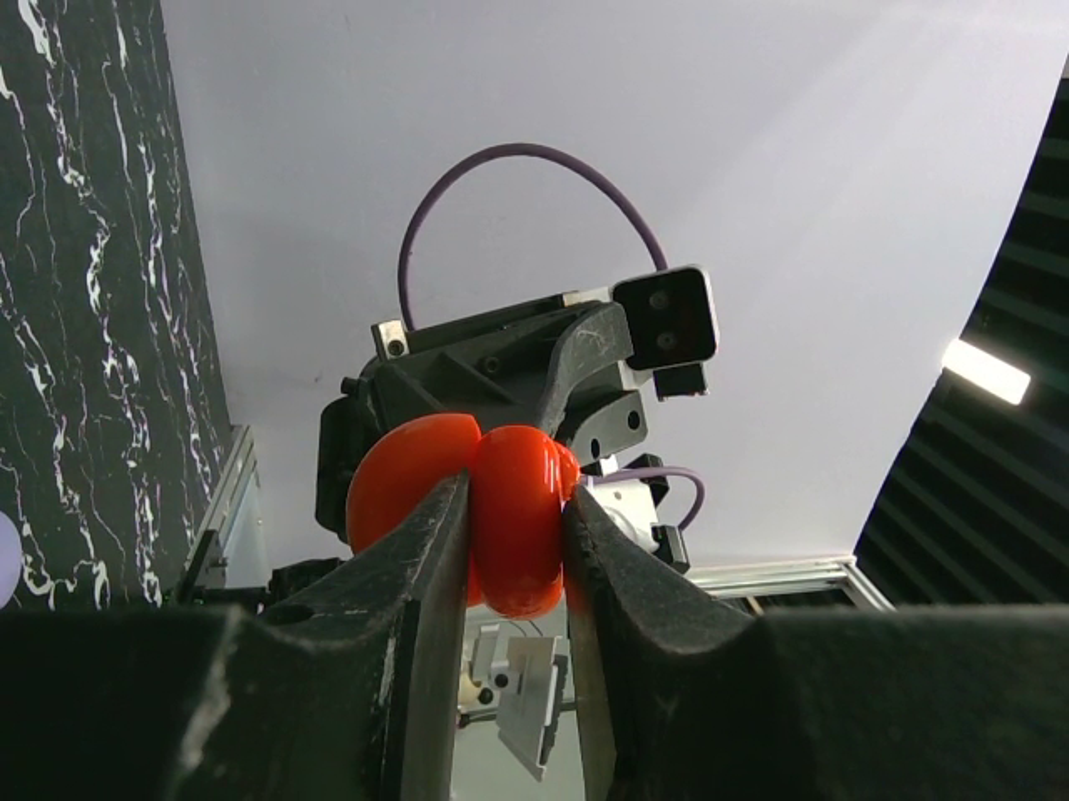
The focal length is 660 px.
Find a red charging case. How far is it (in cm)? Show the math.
Pixel: (410, 479)
Endpoints: (345, 519), (468, 416)
Span in pixels = √((468 - 345)² + (519 - 416)²) = 160 px
Actual span ≈ 3.7 cm
Depth = focal length × actual span / span in pixels = 660 × 3.7 / 160 = 15.3 cm
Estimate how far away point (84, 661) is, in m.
0.03
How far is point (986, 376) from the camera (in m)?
1.97
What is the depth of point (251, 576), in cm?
80.3
